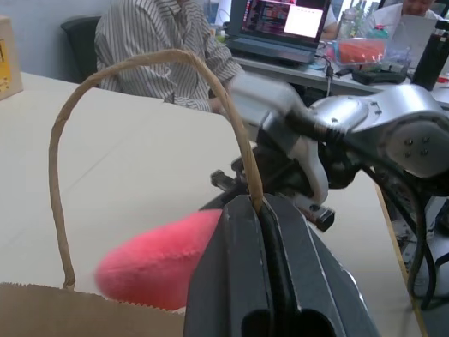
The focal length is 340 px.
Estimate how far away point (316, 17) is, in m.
1.208
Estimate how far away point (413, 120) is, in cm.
25.3
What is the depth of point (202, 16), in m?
1.096
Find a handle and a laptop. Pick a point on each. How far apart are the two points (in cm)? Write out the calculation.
Handle: at (248, 161), depth: about 9.0 cm
Laptop: at (281, 28), depth: about 127.7 cm
Gap in the image plane: about 62.0 cm
Depth gap = 127.7 - 9.0 = 118.7 cm
Straight-line distance = sqrt(gap in the image plane^2 + depth gap^2) = sqrt(62.0^2 + 118.7^2) = 133.9 cm
